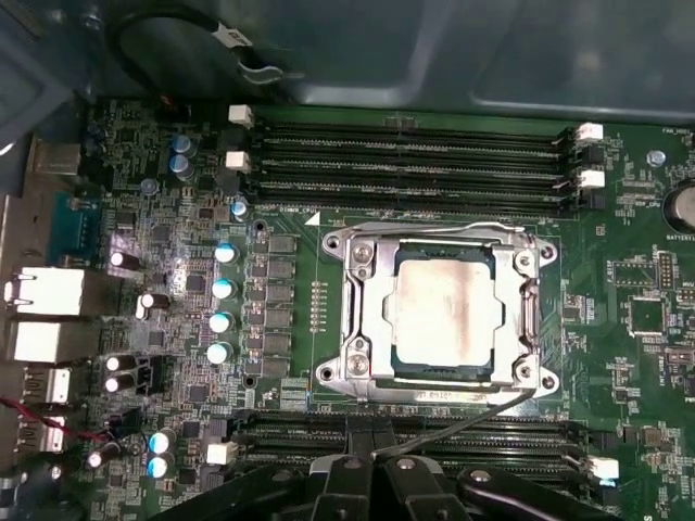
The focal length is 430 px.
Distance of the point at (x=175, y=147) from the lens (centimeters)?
Estimated at 18.2 centimeters.
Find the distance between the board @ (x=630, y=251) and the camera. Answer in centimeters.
The board @ (x=630, y=251) sits about 19.1 centimeters away.
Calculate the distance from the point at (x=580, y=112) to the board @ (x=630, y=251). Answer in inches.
I'd say 2.6 inches.
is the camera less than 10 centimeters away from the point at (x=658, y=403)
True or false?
False.
